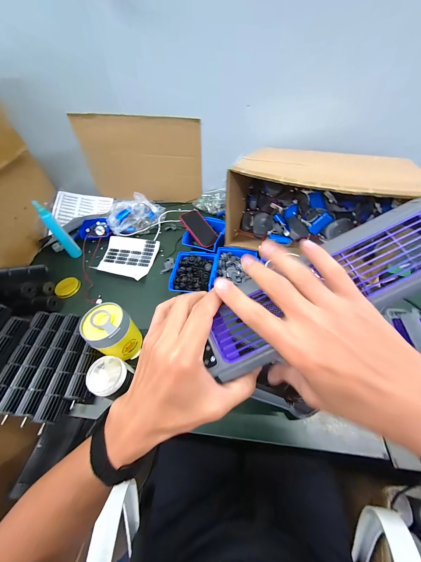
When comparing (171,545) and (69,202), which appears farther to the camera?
(69,202)

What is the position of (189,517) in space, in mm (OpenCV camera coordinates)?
(-39, 447, 391)

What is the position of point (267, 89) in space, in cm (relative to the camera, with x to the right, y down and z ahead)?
(28.1, -93.9, 101.1)

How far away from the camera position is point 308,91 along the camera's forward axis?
101.6 cm

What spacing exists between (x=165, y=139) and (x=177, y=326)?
34.37 inches

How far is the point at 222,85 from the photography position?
79.2cm

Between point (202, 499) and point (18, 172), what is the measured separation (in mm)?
1059

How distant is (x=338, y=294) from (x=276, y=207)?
569mm

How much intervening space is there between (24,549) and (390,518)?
1.881 feet

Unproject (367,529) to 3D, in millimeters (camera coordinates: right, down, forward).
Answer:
(329, 522, 434)

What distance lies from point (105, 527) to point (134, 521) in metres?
0.161

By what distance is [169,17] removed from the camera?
629mm

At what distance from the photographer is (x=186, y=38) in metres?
0.671

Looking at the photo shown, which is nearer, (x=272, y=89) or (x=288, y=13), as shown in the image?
(x=288, y=13)

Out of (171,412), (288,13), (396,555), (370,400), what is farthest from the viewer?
(288,13)

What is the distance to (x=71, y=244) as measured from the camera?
73.3 centimetres

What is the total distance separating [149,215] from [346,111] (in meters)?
1.136

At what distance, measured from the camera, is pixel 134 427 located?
0.615ft

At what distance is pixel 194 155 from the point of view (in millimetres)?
825

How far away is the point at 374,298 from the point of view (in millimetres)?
193

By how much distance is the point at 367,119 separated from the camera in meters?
1.021

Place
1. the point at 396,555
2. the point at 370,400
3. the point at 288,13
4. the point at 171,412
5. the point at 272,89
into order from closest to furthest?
the point at 370,400 → the point at 171,412 → the point at 396,555 → the point at 288,13 → the point at 272,89

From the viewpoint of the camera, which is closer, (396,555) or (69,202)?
(396,555)
